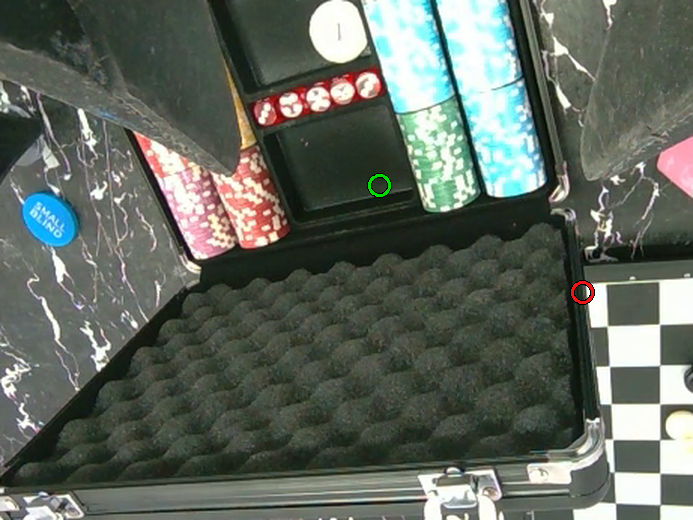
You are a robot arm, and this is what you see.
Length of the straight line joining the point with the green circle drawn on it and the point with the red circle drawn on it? It comes to 0.187 m.
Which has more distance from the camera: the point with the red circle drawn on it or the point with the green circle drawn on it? The point with the green circle drawn on it lies farther out.
